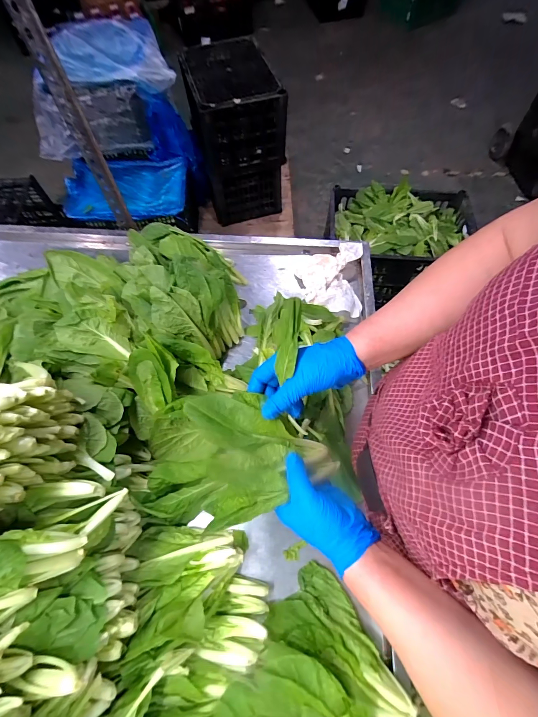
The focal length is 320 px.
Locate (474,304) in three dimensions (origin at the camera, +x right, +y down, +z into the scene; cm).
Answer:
(17.0, -4.4, 26.9)

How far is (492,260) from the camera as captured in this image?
0.346m

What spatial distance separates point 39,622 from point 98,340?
0.337 metres

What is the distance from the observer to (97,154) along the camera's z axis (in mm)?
562

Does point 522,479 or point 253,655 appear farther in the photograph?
point 253,655

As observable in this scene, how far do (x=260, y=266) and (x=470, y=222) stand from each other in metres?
0.789

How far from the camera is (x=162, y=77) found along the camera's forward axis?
1043 millimetres

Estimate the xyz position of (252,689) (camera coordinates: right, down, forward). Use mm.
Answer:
(-19, 387, 367)

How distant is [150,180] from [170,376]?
3.629 ft

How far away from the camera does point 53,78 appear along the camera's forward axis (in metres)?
0.464

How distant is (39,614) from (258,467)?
0.248 metres

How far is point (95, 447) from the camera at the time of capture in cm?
41.0

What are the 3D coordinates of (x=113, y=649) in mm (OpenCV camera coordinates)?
(-163, 307, 332)

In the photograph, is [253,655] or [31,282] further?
[31,282]

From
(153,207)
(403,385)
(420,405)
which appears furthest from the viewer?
(153,207)

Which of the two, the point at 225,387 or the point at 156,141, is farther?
the point at 156,141

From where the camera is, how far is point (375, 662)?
38.9 cm

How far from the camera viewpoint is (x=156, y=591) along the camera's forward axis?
1.290 ft

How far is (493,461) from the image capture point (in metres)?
0.206

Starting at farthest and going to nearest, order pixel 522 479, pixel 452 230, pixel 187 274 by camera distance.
pixel 452 230, pixel 187 274, pixel 522 479

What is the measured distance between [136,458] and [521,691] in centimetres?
48.0

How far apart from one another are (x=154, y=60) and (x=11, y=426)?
4.070 feet

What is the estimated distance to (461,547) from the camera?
0.210 m
